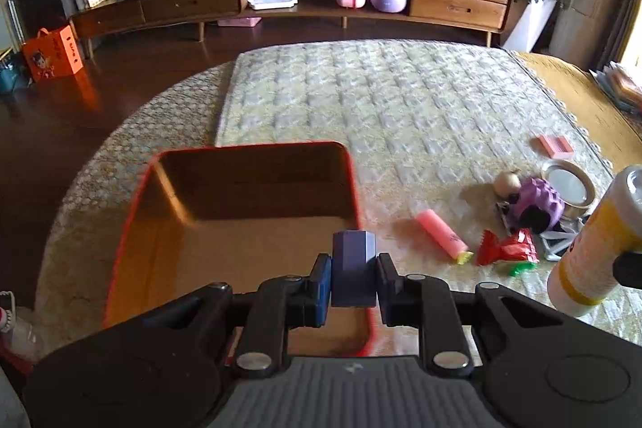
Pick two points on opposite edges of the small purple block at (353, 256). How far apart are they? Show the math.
Actual span: about 3.5 cm
Opposite edges: (353, 230), (353, 306)
Span in pixels = 306 - 230 = 76 px
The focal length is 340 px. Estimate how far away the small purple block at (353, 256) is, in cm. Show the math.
Depth = focal length * actual span / span in pixels = 340 * 3.5 / 76 = 15.7 cm
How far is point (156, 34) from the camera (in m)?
1.680
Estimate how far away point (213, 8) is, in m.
1.437
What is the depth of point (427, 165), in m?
0.365
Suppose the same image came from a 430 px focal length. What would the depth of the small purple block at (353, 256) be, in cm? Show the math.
Depth = focal length * actual span / span in pixels = 430 * 3.5 / 76 = 19.8 cm
